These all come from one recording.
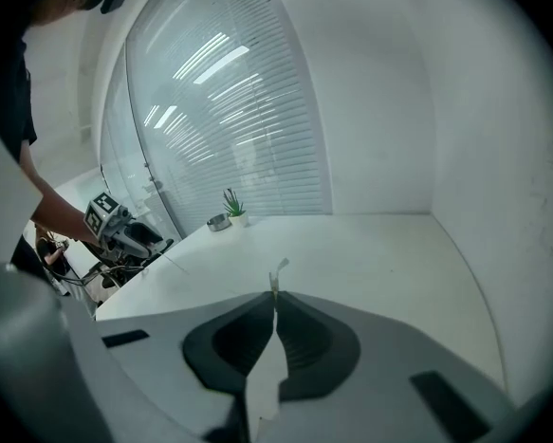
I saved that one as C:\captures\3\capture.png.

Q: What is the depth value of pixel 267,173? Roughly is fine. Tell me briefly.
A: Looks like 19 inches.
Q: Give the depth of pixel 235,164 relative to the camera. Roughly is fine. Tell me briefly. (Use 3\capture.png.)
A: About 20 inches.
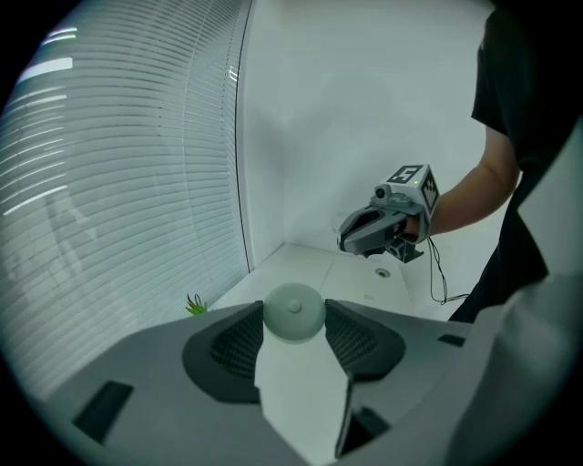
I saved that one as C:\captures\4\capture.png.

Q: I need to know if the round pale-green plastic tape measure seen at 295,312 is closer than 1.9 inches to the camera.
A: no
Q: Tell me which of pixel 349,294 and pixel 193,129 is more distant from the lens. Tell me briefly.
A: It would be pixel 349,294.
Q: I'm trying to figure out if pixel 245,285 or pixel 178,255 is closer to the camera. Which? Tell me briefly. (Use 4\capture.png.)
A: Pixel 178,255 is closer to the camera.
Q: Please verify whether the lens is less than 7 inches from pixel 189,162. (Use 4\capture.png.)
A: no
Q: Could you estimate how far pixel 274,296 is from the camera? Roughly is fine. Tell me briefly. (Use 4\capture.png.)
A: Depth: 4 inches.
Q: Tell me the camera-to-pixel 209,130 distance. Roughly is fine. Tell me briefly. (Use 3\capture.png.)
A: I'd say 18 inches.
